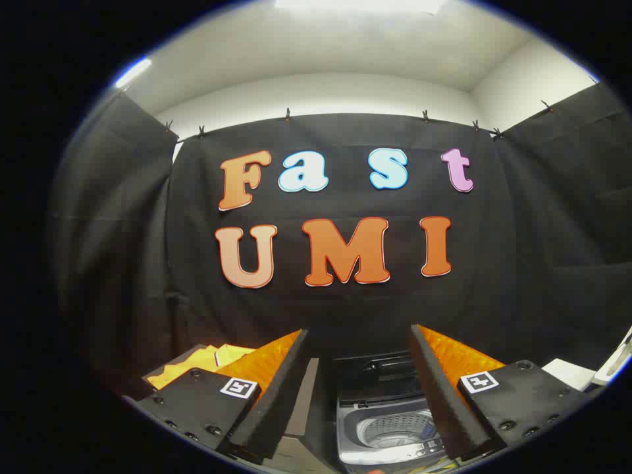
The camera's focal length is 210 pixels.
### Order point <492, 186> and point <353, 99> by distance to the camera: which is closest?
point <492, 186>

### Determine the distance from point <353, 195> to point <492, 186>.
835 millimeters

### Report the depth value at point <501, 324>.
763 millimeters

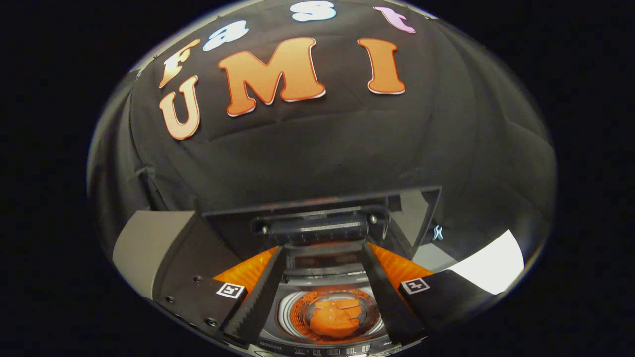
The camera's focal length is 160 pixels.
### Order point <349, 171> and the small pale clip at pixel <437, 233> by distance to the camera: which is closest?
point <349, 171>

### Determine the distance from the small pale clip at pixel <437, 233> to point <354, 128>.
1162 millimeters

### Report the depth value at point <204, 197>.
724 millimeters

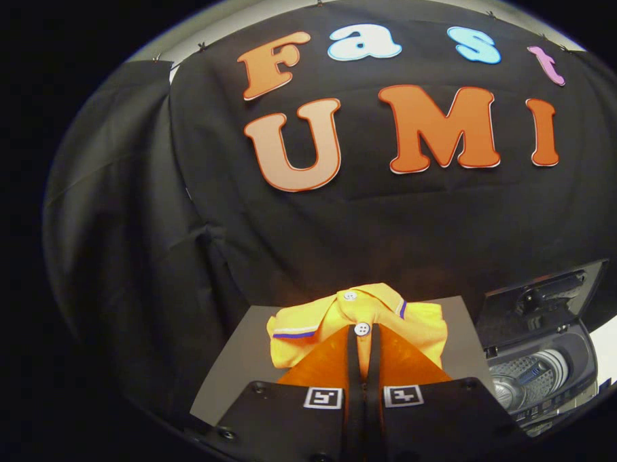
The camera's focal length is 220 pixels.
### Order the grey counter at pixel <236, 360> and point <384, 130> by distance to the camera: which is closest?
the grey counter at pixel <236, 360>

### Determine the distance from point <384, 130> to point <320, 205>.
341 millimeters

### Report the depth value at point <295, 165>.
675 millimeters

